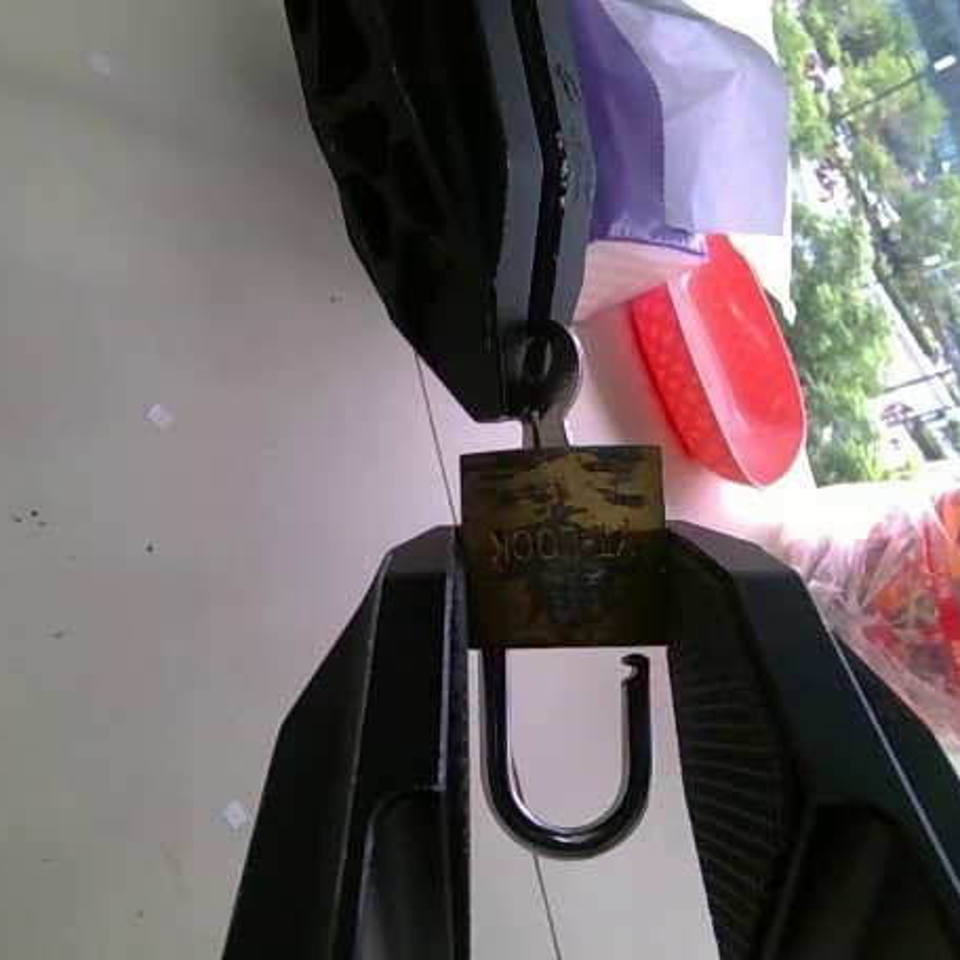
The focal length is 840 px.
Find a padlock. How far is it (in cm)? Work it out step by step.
Location: (563, 525)
Opposite edges: (466, 549), (664, 544)
Size in the image = √((664 - 466)² + (549 - 544)²) = 198 px
Actual size ≈ 2.2 cm
Depth = focal length × actual size / size in the image = 840 × 2.2 / 198 = 9.3 cm
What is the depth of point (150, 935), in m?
0.152
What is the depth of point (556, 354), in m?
0.105
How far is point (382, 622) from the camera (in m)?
0.074
